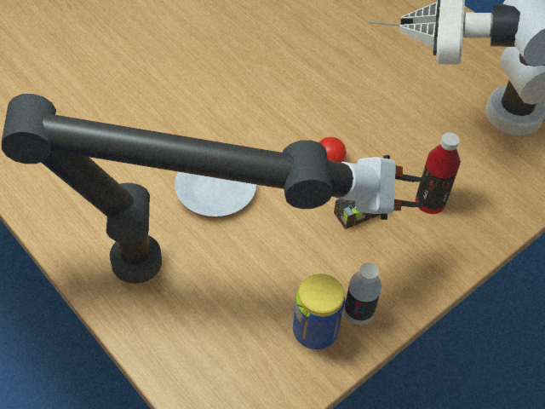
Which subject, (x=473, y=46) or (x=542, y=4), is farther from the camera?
(x=473, y=46)

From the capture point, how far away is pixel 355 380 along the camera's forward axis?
1.279 metres

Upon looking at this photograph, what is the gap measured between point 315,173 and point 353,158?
494 millimetres

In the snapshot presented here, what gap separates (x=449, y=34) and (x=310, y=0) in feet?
2.079

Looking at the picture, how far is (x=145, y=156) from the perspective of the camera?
1.096 m

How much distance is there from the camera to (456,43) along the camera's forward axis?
1.287m

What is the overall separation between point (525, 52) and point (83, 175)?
2.390 feet

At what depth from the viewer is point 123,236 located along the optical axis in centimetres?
126.9

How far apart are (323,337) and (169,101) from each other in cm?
63.5

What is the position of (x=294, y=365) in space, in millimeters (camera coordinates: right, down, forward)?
(35, 262, 1291)

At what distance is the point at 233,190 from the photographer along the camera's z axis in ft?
4.925

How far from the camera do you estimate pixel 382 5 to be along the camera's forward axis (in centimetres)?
185.9

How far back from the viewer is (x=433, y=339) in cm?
212.8

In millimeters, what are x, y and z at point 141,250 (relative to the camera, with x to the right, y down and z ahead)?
(-219, 78, 1332)

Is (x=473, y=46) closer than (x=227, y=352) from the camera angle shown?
No

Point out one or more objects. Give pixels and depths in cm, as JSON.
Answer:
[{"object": "bottle", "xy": [363, 295], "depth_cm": 126.9}]

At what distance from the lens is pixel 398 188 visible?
1.525 meters
